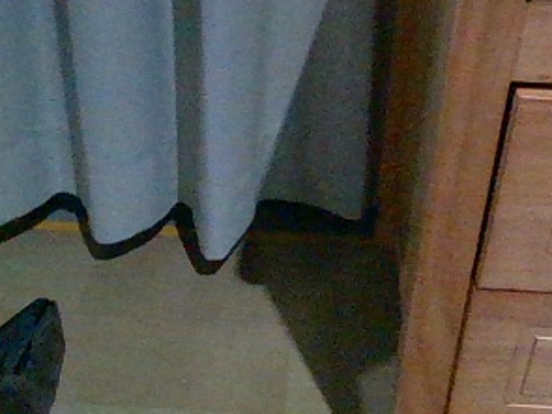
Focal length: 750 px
Prompt: Point to a can, then give the depth in cm. (Use "n/a" if it's out of view.)
Response: n/a

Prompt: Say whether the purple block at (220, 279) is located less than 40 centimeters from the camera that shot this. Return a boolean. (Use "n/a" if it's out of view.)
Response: n/a

Prompt: Does the photo show a wooden floor? Return a boolean.
Response: True

